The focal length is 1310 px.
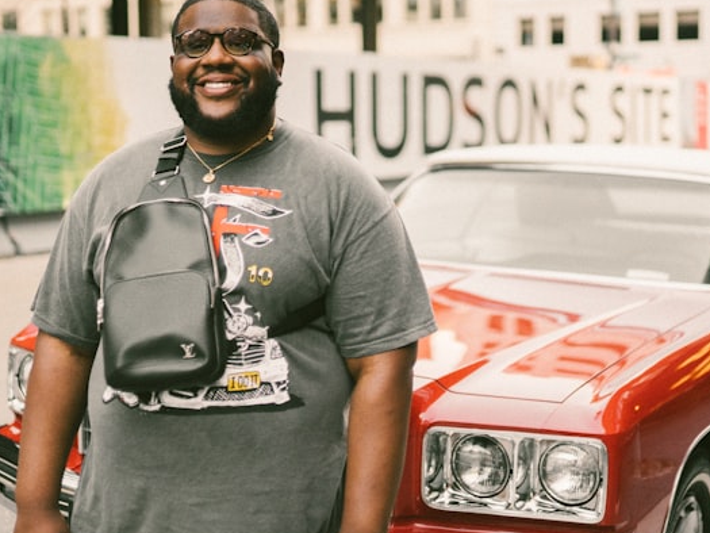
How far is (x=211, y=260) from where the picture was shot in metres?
2.14

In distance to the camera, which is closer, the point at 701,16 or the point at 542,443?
the point at 542,443

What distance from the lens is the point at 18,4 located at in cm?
7858

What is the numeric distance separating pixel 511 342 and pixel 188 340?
6.57 ft

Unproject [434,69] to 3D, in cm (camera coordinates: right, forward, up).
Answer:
(119, 1953, 293)

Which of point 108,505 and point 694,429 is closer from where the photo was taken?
point 108,505

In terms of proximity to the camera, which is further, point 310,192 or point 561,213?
point 561,213

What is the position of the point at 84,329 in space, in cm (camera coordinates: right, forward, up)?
(-48, 233, -11)

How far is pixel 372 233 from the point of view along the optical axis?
223 cm

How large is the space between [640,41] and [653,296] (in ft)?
224

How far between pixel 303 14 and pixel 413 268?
73.4m

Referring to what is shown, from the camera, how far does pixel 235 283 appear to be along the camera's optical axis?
7.10 feet

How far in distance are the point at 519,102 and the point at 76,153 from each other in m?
10.5

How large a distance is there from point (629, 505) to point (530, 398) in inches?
14.7

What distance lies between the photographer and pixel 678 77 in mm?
30895

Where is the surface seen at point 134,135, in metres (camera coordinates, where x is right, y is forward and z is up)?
(-2.39, 14.33, 1.42)

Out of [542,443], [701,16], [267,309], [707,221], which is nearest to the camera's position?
[267,309]

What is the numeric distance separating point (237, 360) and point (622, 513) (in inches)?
60.0

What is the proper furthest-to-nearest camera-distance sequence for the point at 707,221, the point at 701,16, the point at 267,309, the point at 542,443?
the point at 701,16
the point at 707,221
the point at 542,443
the point at 267,309

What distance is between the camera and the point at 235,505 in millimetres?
2187

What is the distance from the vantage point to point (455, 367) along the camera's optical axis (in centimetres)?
370

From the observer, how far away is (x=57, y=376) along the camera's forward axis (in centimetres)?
234

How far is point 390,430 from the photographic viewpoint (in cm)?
224
